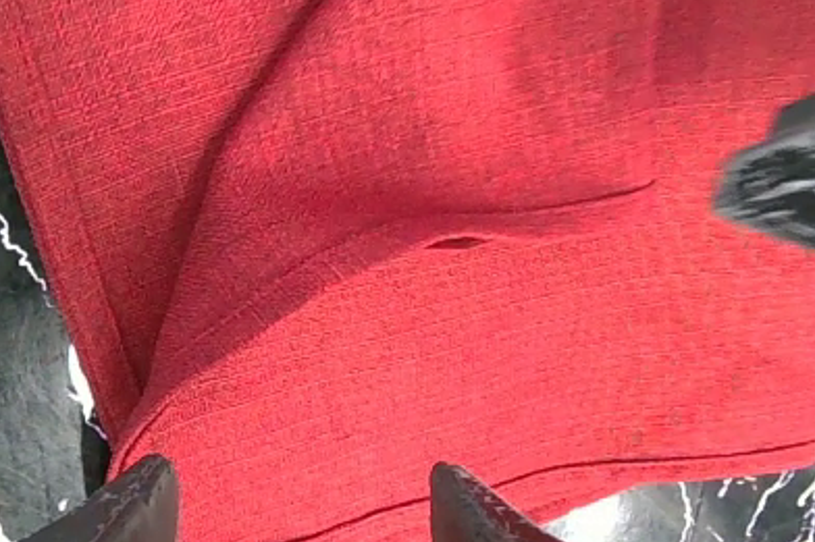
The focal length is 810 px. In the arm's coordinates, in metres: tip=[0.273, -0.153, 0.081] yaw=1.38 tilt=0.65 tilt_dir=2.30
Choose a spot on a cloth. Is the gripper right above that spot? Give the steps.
Cloth: pixel (369, 142)
Spot straight below the gripper: (200, 360)
Gap right in the image ~ 0.043 m
Gap up in the image ~ 0.053 m
Image right, in the arm's axes = (cos(yaw), sin(yaw)) = (cos(1.38), sin(1.38)) = (0.190, 0.982)
Image up, in the arm's axes = (-sin(yaw), cos(yaw)) = (-0.982, 0.190)
Move = gap right * image right + gap up * image up = 0.043 * (0.190, 0.982) + 0.053 * (-0.982, 0.190) = (-0.044, 0.052) m
New position = tip + move = (0.273, -0.153) + (-0.044, 0.052) = (0.229, -0.101) m
Distance to move = sqrt((-0.044)**2 + 0.052**2) = 0.068 m
Lined up (within 0.02 m)? 0.068 >= 0.02, so no
